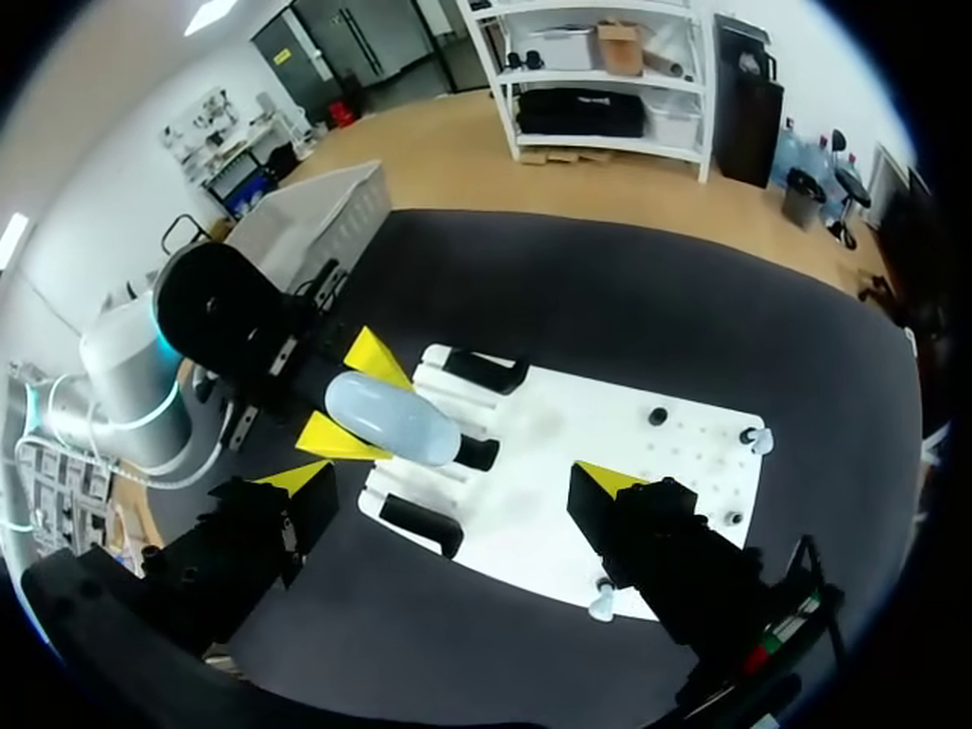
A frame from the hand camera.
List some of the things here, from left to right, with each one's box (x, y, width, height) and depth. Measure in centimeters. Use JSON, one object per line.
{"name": "white storage bin", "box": [226, 163, 166, 130], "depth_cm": 52.4}
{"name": "white perforated board", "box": [358, 345, 406, 264], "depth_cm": 19.7}
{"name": "white metal shelf", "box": [515, 134, 187, 30], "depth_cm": 123.2}
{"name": "black case", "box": [518, 88, 127, 49], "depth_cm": 132.2}
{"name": "small clear plastic part", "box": [588, 580, 27, 43], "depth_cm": 12.8}

